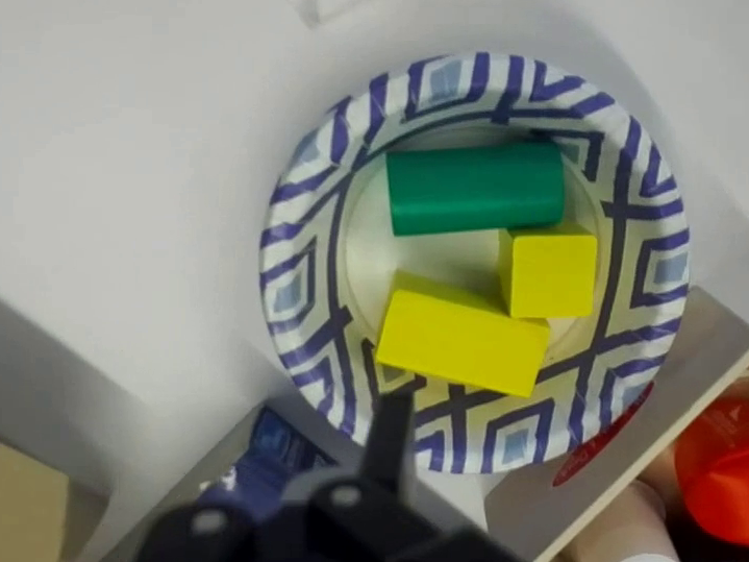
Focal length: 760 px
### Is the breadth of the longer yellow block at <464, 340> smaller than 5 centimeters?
Yes

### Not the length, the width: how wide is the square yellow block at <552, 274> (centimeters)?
~3.5 centimeters

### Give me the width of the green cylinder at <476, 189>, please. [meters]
~0.029 meters

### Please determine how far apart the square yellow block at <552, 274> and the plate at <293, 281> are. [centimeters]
~9.2 centimeters

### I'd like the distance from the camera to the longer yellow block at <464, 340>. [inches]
~11.2 inches

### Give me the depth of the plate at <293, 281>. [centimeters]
~24.8 centimeters

